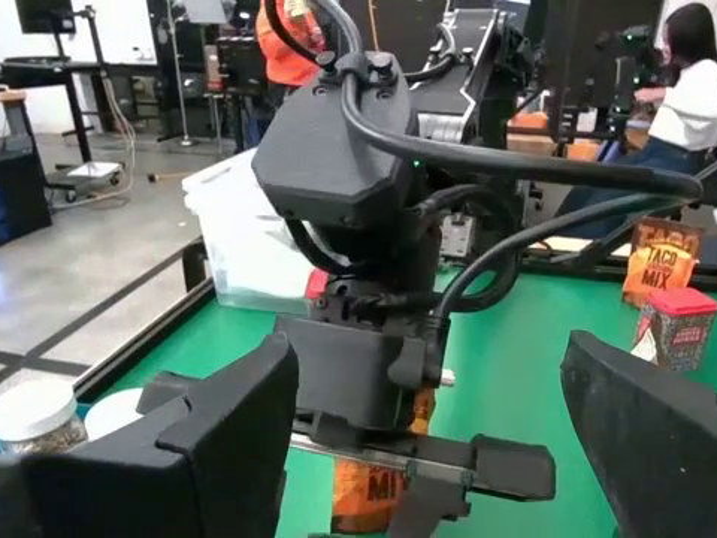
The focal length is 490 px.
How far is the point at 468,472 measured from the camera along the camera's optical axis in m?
0.196

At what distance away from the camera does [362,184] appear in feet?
0.571

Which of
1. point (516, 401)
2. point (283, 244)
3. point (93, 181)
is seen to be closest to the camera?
point (516, 401)

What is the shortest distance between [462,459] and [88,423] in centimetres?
23.7

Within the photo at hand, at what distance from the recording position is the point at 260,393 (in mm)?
80

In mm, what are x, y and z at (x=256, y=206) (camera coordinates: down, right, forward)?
(-74, -122, 592)

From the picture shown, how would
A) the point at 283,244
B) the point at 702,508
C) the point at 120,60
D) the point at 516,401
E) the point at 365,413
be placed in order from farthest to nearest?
the point at 120,60 > the point at 283,244 > the point at 516,401 > the point at 365,413 > the point at 702,508

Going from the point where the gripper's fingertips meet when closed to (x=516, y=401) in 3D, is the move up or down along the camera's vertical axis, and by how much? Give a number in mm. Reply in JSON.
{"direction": "down", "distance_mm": 115}

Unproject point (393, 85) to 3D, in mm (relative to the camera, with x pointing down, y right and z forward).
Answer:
(-76, 15, 202)

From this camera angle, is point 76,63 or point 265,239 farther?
point 76,63

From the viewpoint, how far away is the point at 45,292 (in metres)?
2.608

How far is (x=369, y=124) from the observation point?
175 millimetres

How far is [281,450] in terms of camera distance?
0.301ft

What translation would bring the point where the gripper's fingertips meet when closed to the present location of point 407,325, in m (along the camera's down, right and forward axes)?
(0.005, 0.006, 0.110)

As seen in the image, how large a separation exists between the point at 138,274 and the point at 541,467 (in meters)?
2.942

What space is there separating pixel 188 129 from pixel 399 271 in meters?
5.599

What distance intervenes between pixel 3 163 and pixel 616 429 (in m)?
4.027

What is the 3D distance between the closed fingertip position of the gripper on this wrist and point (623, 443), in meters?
0.042

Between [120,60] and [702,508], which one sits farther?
[120,60]

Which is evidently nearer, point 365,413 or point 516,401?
point 365,413

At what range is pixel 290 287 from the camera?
639mm

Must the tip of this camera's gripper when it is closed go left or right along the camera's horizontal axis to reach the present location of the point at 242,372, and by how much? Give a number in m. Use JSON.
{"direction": "left", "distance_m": 0.036}

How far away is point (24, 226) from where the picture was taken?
11.272ft

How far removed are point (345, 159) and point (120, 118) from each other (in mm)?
5735

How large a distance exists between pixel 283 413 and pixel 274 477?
0.011 m

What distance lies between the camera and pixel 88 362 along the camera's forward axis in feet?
6.642

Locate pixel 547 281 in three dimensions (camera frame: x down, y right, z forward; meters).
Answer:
(0.020, 0.291, 0.729)
